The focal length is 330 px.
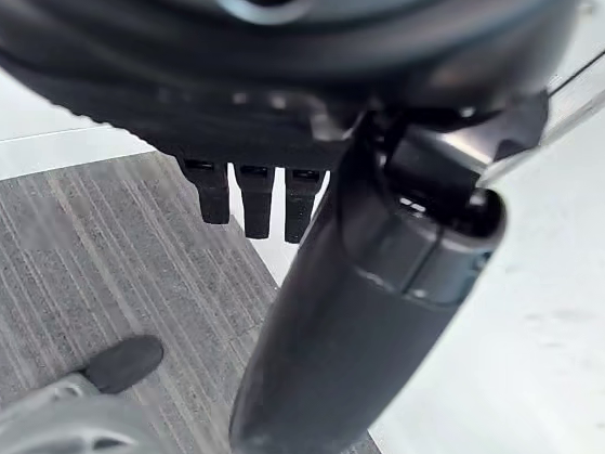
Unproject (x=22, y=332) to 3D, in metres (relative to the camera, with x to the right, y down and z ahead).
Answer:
(-0.437, 0.164, 0.517)

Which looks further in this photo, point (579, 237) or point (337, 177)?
point (579, 237)

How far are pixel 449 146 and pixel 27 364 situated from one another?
2.196 ft

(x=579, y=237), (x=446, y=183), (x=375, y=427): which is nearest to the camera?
(x=446, y=183)

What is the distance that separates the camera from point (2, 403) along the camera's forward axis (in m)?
0.469

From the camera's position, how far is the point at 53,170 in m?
0.655

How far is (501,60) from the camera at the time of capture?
0.043 m

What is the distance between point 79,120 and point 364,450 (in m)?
0.814

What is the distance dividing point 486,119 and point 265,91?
0.033m

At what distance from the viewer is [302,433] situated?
0.072 m

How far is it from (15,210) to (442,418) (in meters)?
0.795

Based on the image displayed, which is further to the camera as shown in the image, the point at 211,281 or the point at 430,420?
the point at 211,281

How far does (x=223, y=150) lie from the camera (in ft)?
0.253

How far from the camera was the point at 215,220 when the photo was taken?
0.162m

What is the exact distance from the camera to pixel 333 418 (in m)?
0.066

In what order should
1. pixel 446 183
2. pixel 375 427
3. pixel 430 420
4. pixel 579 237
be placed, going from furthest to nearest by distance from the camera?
pixel 375 427 > pixel 430 420 > pixel 579 237 > pixel 446 183

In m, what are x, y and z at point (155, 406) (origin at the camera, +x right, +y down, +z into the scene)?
(-0.246, 0.300, 0.541)

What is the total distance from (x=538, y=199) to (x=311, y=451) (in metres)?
0.303

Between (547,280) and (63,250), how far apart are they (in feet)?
2.350

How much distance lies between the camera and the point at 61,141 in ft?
1.989

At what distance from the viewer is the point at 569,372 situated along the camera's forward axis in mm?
315

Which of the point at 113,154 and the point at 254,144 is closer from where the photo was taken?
the point at 254,144

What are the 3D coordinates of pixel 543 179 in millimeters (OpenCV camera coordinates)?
(206, -40, 277)
